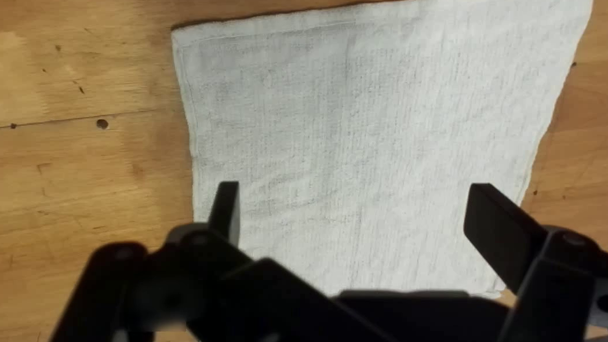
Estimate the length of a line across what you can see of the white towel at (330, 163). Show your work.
True size ≈ 37.1 cm
Edges: (193, 185), (547, 129)
Size in pixels = √((547 − 193)² + (185 − 129)²) = 358 px
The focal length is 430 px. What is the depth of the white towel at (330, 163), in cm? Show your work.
Depth = focal length × true size ÷ size in pixels = 430 × 37.1 ÷ 358 = 44.6 cm
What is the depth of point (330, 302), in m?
0.08
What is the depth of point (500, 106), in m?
0.42
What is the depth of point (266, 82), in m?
0.37
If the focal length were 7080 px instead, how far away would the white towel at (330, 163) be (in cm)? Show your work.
Depth = focal length × true size ÷ size in pixels = 7080 × 37.1 ÷ 358 = 733.7 cm
